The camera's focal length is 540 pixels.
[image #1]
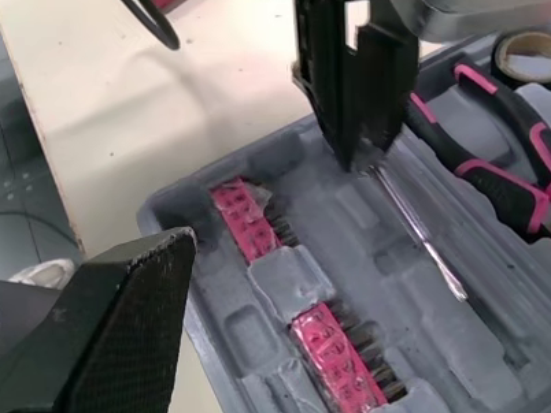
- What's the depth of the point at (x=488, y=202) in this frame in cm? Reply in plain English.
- Around 22.5 centimetres.
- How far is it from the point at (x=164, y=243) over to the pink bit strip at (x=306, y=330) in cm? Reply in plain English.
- ~12.8 centimetres
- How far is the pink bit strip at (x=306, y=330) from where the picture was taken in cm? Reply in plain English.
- The camera is 20.8 centimetres from the pink bit strip at (x=306, y=330).
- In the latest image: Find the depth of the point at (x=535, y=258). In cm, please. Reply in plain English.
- 20.6 centimetres from the camera.
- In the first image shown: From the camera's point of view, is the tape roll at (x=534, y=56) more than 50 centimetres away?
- No.
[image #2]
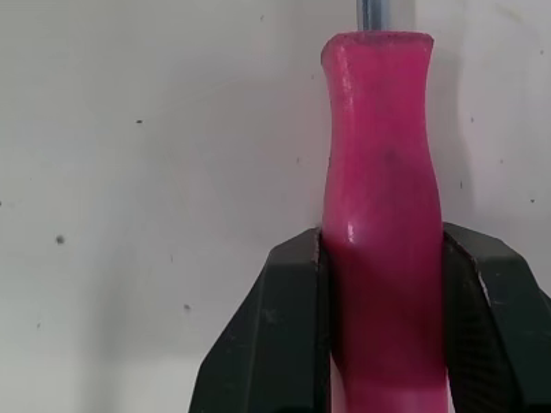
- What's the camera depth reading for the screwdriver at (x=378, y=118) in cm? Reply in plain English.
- Somewhere near 8.5 centimetres.
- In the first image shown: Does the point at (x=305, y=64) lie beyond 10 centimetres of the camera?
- Yes.
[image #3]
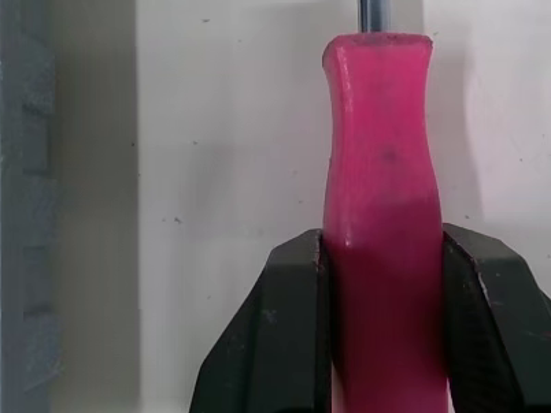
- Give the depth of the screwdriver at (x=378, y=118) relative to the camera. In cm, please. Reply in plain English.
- About 8.5 centimetres.
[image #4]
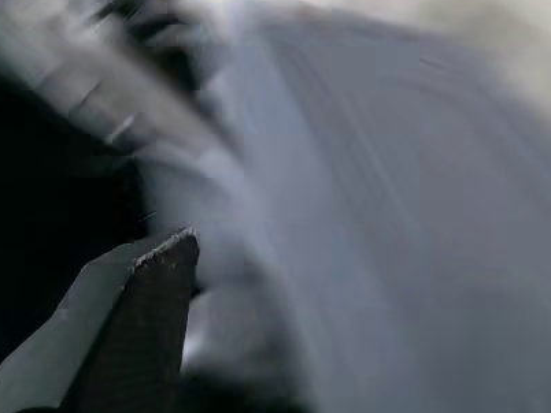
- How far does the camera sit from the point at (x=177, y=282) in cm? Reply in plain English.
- Its depth is about 9.2 centimetres.
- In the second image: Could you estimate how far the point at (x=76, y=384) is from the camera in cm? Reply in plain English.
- Estimated at 10.3 centimetres.
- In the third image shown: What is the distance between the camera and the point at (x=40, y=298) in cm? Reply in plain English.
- Somewhere near 10.3 centimetres.
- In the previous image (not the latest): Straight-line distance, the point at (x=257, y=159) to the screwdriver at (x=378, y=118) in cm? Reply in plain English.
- Around 2.9 centimetres.
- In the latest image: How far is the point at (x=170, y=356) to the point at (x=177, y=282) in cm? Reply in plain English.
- I get 1.2 centimetres.
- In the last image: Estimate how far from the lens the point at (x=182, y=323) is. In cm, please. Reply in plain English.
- The camera is 9.4 centimetres from the point at (x=182, y=323).
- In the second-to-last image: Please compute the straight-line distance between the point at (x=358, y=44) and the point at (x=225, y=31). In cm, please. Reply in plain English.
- I'd say 3.4 centimetres.
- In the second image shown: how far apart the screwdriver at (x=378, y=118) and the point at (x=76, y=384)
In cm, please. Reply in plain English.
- Close to 7.4 centimetres.
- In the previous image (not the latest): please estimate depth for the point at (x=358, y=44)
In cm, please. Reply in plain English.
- Around 8.5 centimetres.
